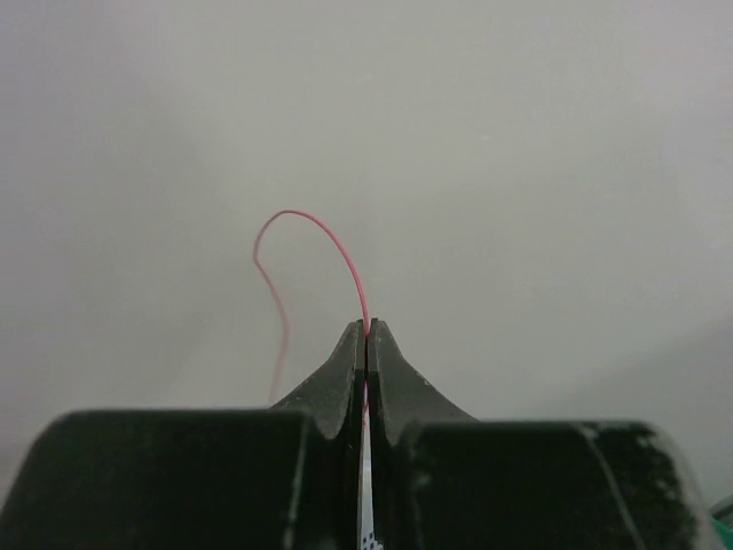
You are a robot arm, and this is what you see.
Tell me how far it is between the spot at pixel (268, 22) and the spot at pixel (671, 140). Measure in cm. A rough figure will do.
approx. 26 cm
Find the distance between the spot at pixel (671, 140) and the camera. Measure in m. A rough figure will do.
approx. 0.29 m
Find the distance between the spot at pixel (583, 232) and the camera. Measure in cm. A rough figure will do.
approx. 33 cm
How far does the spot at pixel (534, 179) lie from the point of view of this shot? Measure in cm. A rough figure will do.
approx. 29 cm
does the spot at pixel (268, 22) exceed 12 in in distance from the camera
no
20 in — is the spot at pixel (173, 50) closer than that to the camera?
yes
